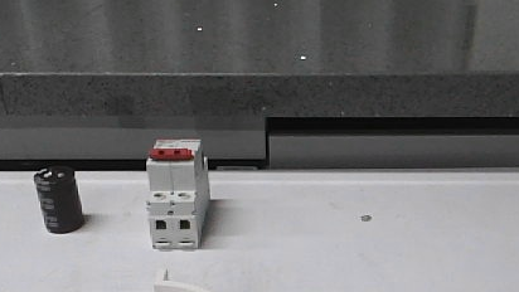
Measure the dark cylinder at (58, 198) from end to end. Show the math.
True size ≈ 5.2 cm
Endpoints: (52, 166), (65, 232)
Size in the image = √((65 - 52)² + (232 - 166)²) = 67 px
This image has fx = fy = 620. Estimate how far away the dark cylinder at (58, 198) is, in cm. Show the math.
Distance = focal length · true size / size in the image = 620 · 5.2 / 67 = 48.1 cm
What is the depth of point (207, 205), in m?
0.507
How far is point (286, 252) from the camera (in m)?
0.466
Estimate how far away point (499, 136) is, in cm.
56.9
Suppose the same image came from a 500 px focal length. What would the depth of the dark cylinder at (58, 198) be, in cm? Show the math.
Distance = focal length · true size / size in the image = 500 · 5.2 / 67 = 38.8 cm
